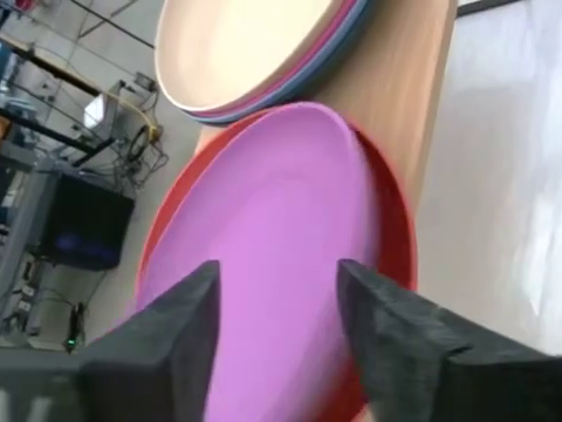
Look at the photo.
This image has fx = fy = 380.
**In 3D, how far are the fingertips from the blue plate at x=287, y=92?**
Roughly 14.7 cm.

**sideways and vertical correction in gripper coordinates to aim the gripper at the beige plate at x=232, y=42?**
Shift 2.5 cm left and 8.1 cm up.

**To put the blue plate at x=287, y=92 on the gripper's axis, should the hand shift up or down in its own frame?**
Shift up.

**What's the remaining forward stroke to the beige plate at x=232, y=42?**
23.0 cm in the pointing direction.

